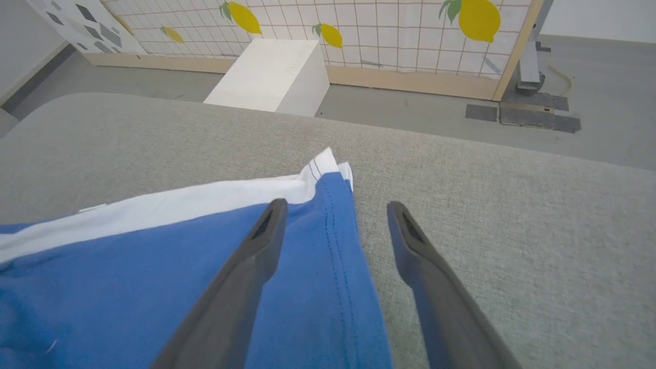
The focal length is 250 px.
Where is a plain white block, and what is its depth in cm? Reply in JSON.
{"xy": [271, 77], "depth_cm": 64.3}
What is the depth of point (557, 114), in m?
0.593
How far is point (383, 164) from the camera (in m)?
0.197
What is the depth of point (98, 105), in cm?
34.2
